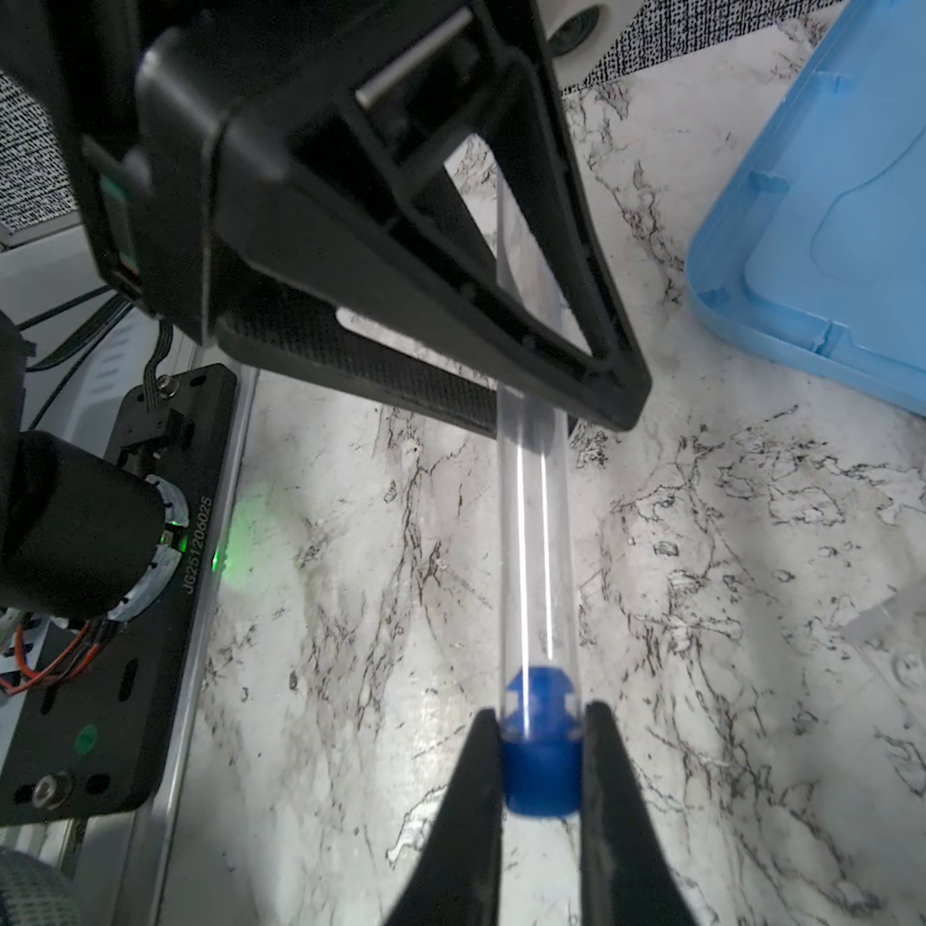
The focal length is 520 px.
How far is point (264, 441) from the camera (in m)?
0.27
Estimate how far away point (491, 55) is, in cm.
9.2
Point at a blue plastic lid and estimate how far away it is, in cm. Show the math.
Pixel: (539, 747)
Edges: (501, 741), (581, 741)
Span in the image = 581 - 501 = 80 px
Physical span ≈ 1.3 cm
Depth = focal length · physical span / span in the image = 520 · 1.3 / 80 = 8.4 cm
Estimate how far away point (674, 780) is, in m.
0.16
